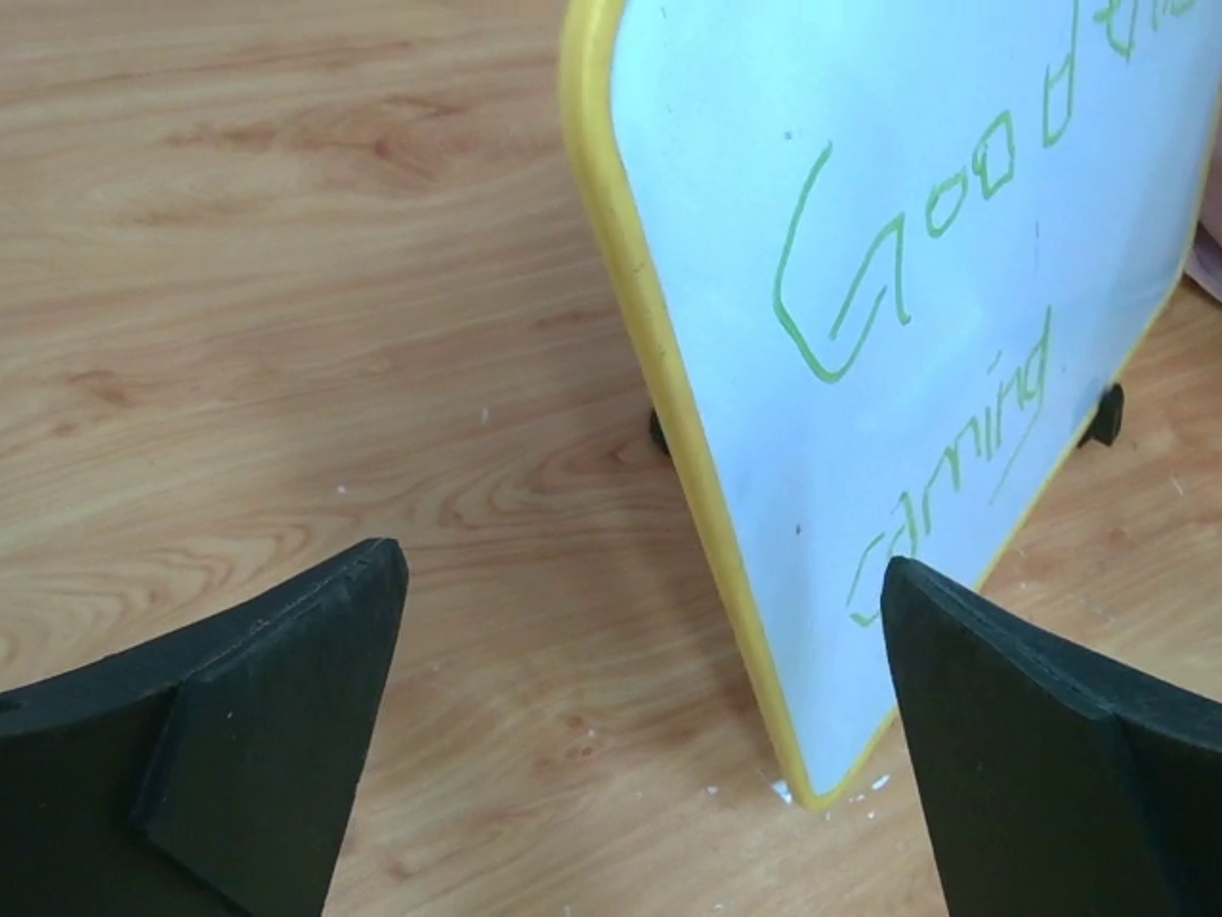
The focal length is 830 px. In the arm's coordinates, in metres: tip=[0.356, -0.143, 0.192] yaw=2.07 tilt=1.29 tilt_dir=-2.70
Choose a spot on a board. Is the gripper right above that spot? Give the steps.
Board: at (888, 180)
Going straight down, the gripper lands at: (548, 703)
Offset right in the image ~ 0.050 m
Offset up in the image ~ 0.085 m
Image right, in the arm's axes = (cos(yaw), sin(yaw)) = (cos(2.07), sin(2.07)) = (-0.479, 0.878)
Image up, in the arm's axes = (-sin(yaw), cos(yaw)) = (-0.878, -0.479)
Move = offset right * image right + offset up * image up = 0.050 * (-0.479, 0.878) + 0.085 * (-0.878, -0.479) = (-0.099, 0.003) m
Target = tip + move = (0.356, -0.143) + (-0.099, 0.003) = (0.257, -0.140) m
Distance to move = sqrt((-0.099)**2 + 0.003**2) = 0.099 m
Lined up (within 0.02 m)? 0.099 >= 0.02, so no
